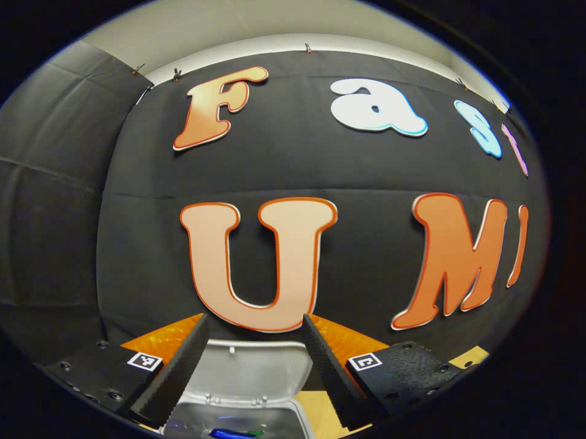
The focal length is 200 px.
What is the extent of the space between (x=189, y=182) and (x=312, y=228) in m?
0.32

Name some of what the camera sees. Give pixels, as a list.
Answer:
- blue pop can [226, 433]

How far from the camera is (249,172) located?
0.40 meters

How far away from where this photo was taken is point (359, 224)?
34.9cm

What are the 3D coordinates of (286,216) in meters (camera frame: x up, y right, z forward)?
(0.007, -0.011, 0.352)

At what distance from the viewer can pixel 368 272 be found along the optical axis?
338 millimetres

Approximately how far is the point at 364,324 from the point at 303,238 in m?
0.24

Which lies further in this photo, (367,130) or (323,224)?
(367,130)

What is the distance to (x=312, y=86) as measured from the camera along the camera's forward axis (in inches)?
16.49

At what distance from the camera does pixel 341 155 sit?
1.244ft

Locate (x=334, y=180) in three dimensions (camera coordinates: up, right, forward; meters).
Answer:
(0.086, 0.084, 0.370)

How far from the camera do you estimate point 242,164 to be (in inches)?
15.94

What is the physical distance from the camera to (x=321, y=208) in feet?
1.11

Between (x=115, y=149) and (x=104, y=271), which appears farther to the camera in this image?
(x=115, y=149)

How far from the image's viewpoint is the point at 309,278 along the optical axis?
13.53 inches

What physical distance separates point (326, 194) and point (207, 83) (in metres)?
0.60

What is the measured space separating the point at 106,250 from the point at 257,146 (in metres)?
0.53
